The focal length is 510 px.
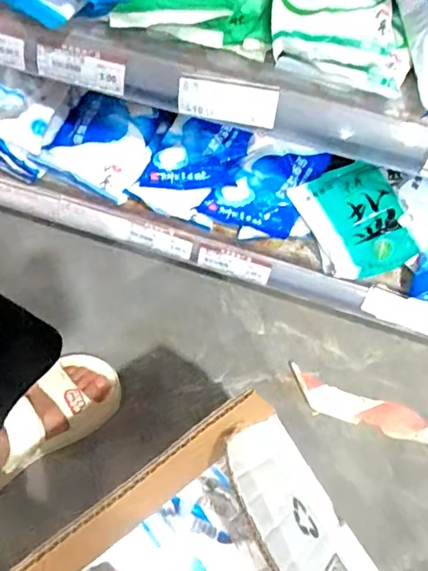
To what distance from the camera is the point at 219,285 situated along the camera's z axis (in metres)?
0.74

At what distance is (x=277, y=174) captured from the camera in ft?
2.03

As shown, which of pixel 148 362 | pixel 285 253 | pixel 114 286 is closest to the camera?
pixel 285 253

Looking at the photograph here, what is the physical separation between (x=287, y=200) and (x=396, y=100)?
6.92 inches

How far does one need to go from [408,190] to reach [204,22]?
0.30 metres

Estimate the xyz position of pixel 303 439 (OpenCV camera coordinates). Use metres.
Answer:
(0.116, 0.199, 0.675)

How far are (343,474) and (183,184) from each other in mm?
415

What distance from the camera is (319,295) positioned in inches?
25.30

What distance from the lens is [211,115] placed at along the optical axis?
490 mm

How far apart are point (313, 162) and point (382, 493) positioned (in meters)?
0.42

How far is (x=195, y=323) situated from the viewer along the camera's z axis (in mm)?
715

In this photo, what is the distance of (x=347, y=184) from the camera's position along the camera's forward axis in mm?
581

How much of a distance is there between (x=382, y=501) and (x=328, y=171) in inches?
16.09

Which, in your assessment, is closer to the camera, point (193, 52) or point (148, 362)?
point (193, 52)

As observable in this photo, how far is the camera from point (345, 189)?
1.900ft

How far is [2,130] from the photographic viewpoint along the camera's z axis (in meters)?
0.60

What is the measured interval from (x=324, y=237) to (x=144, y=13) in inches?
11.76

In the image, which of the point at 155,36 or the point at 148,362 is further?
the point at 148,362

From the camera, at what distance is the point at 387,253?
0.58m

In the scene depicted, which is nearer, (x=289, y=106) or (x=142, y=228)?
(x=289, y=106)

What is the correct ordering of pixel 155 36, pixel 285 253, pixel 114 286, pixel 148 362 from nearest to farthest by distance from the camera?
pixel 155 36
pixel 285 253
pixel 148 362
pixel 114 286

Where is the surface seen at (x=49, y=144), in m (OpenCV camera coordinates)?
(-0.208, -0.179, 0.641)

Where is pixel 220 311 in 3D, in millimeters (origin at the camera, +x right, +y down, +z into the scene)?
(9, 36, 721)
